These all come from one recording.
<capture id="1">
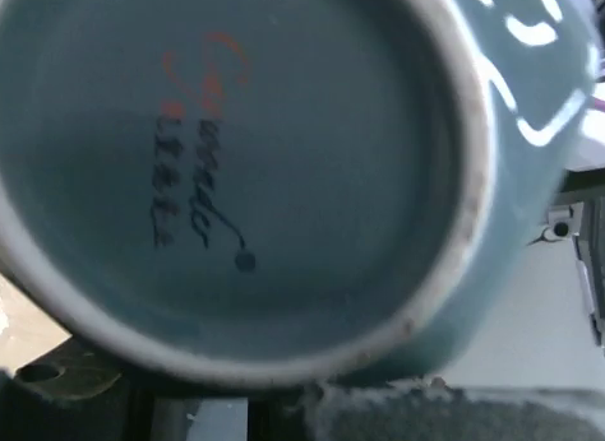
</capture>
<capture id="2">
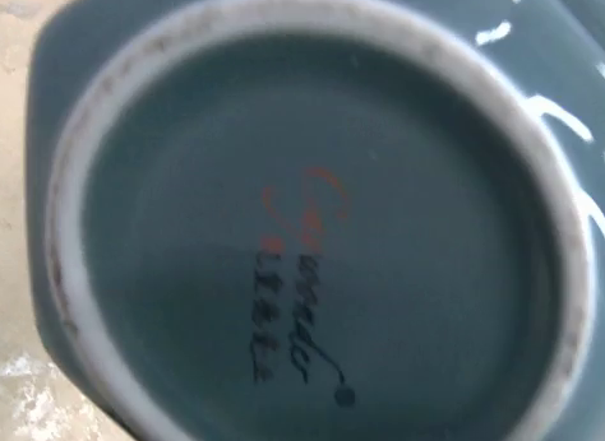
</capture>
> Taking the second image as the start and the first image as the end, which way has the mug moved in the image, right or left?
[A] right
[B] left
B
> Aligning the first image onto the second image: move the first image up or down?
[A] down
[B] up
A
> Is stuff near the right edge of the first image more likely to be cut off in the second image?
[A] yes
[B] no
A
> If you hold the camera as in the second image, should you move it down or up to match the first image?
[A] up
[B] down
B
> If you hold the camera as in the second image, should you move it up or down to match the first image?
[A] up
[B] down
B
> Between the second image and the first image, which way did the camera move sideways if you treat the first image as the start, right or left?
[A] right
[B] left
B
